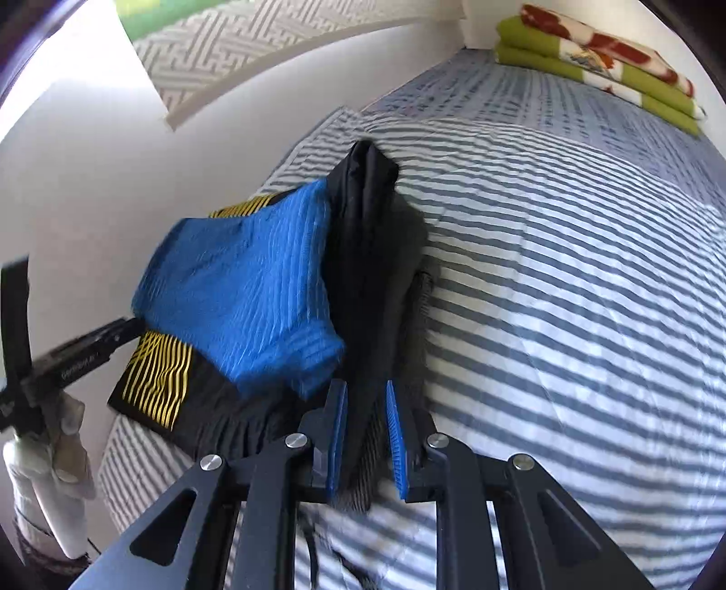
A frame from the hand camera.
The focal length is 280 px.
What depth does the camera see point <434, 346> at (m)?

0.219m

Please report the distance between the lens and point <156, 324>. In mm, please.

197mm

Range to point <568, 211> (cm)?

24.3cm

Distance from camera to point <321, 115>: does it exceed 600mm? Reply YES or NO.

NO

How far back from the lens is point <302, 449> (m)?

0.070m

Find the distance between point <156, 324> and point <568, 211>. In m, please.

0.436m

